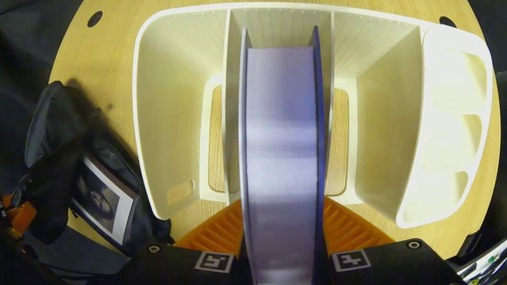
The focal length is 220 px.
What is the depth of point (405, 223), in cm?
16.6
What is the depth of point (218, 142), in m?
0.31
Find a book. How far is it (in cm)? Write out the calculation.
Pixel: (283, 158)
Edges: (240, 169), (325, 167)
Apparent span = sqrt((325 - 240)^2 + (169 - 167)^2) = 85 px
Actual span: about 3.8 cm
Depth = focal length * actual span / apparent span = 220 * 3.8 / 85 = 9.8 cm
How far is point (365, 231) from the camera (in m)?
0.09
